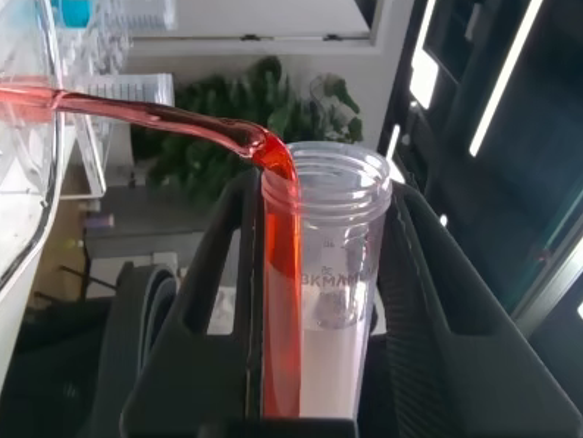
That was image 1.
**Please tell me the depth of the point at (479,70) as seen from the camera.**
4.4 meters.

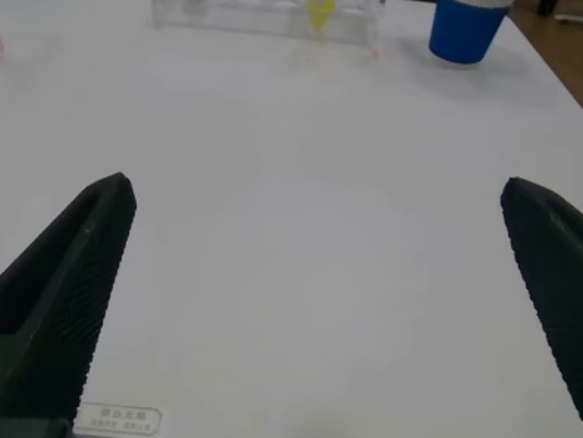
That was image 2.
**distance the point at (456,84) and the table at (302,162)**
It comes to 0.2 meters.

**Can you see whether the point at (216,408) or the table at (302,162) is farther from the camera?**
Probably the table at (302,162).

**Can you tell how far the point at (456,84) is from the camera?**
Looks like 0.5 meters.

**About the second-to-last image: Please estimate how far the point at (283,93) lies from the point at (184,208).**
Looks like 1.1 meters.

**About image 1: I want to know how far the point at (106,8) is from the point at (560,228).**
The distance is about 3.7 meters.

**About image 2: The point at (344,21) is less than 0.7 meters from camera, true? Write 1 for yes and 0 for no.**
1

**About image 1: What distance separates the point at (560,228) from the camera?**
Around 3.5 meters.

